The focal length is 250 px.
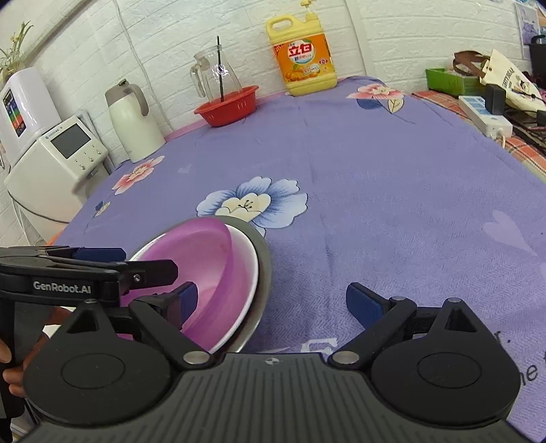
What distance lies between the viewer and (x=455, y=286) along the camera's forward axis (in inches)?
5.00

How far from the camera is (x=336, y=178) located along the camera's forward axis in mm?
260

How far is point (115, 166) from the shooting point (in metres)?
0.84

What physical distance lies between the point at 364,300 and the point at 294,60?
0.64 m

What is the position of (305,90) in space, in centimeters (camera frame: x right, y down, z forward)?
(8.3, -35.0, 60.9)

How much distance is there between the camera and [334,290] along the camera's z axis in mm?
161

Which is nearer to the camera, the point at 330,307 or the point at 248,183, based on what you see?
the point at 330,307

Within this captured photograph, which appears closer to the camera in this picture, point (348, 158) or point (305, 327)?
point (305, 327)

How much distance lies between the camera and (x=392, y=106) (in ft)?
1.19

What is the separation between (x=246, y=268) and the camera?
11.7cm

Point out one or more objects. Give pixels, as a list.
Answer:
- white appliance [51,170]

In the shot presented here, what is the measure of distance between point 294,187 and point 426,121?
22.2 centimetres

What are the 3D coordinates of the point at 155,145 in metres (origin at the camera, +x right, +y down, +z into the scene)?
(-0.364, -0.233, 0.695)

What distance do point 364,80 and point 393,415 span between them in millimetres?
731

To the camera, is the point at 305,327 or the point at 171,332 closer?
the point at 171,332

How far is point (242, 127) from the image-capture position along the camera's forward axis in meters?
0.54

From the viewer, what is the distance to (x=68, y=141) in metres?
0.62

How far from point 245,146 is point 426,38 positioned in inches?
29.14
